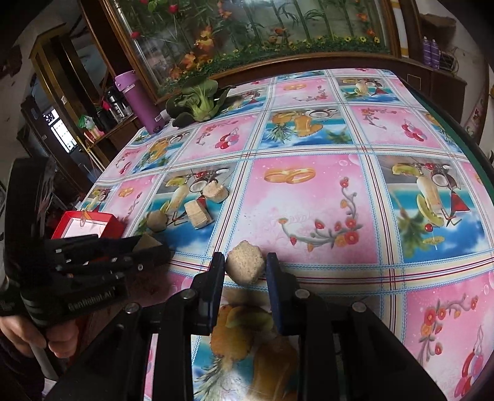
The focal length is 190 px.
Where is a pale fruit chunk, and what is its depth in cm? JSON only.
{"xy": [246, 263], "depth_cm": 11.1}
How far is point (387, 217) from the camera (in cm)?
12.6
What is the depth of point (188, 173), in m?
0.257
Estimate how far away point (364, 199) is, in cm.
14.5
